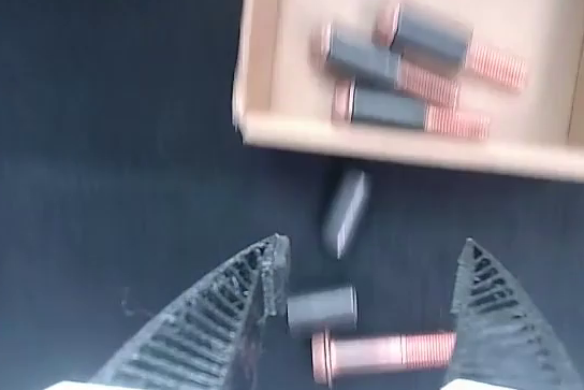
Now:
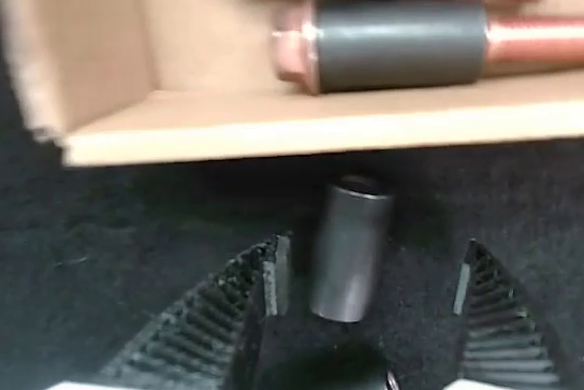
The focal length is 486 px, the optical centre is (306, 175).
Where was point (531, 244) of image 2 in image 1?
[434, 206]
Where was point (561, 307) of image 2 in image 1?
[446, 245]
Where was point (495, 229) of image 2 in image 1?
[417, 195]
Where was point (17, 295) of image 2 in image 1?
[131, 194]
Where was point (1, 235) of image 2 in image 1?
[133, 155]
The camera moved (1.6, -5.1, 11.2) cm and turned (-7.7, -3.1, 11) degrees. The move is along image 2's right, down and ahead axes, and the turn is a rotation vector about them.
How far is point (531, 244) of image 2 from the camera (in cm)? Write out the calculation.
Match in image 1: (434, 206)
Lens distortion: small
Corrected for the turn = (434, 206) rotated by (7.7, 3.1, -11) degrees = (460, 113)
Shift in y = 113 - 244 = -131 px
Pixels from centre = 113 - 175 = -62 px
Depth = (focal length * move down - pixels from centre * move ahead) / shift = (486 * (-5.1) - (-62) * 11.2) / (-131) = (-2478.6 - (-694.4)) / (-131) = -1784.2 / (-131) = 13.6 cm
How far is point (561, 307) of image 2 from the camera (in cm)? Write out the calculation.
Match in image 1: (446, 245)
Lens distortion: small
Corrected for the turn = (446, 245) rotated by (7.7, 3.1, -11) degrees = (479, 149)
Shift in y = 149 - 307 = -158 px
Pixels from centre = 149 - 175 = -26 px
Depth = (focal length * move down - pixels from centre * move ahead) / shift = (486 * (-5.1) - (-26) * 11.2) / (-158) = (-2478.6 - (-291.2)) / (-158) = -2187.4 / (-158) = 13.8 cm
